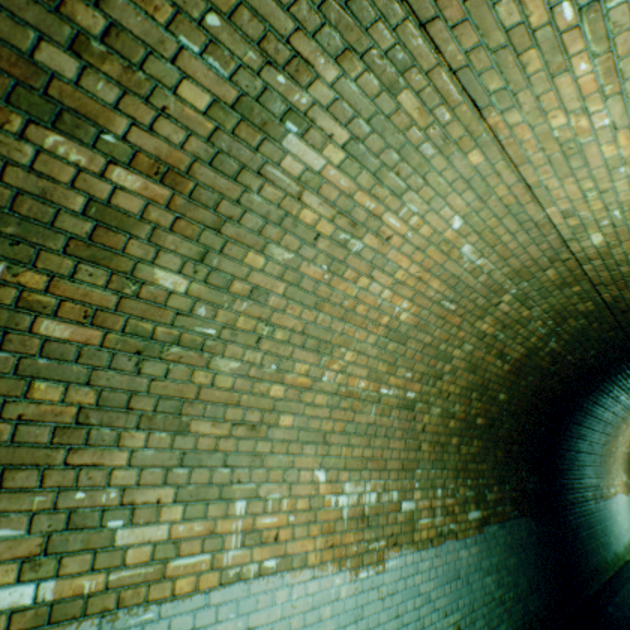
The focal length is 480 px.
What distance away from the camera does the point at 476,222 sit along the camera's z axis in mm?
3502

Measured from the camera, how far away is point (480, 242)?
12.2 feet

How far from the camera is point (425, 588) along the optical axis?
4.58 m

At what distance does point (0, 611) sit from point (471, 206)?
3.34 m

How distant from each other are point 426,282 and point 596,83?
1.88 meters

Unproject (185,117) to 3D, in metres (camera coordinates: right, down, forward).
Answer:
(-0.56, -0.87, 2.12)

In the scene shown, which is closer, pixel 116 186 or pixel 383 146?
pixel 116 186

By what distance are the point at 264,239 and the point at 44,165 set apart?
1.12 m

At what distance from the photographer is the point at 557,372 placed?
23.1 ft

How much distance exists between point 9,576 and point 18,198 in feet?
5.08

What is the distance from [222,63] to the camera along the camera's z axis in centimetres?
203

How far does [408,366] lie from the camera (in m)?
4.35

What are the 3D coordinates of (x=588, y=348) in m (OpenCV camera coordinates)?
(4.07, 0.49, 6.86)

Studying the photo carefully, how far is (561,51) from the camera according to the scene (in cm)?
207

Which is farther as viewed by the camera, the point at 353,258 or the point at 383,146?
the point at 353,258

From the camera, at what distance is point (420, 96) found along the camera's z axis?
2437 millimetres

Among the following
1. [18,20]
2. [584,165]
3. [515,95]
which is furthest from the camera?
[584,165]

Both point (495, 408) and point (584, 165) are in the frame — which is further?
point (495, 408)

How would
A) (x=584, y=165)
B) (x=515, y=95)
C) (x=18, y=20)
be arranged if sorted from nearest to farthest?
1. (x=18, y=20)
2. (x=515, y=95)
3. (x=584, y=165)

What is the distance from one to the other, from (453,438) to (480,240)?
2.63m

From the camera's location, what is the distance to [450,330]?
4.52 m

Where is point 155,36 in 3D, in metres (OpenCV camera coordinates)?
(-0.61, -1.07, 1.86)

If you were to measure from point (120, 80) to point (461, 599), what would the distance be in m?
5.58
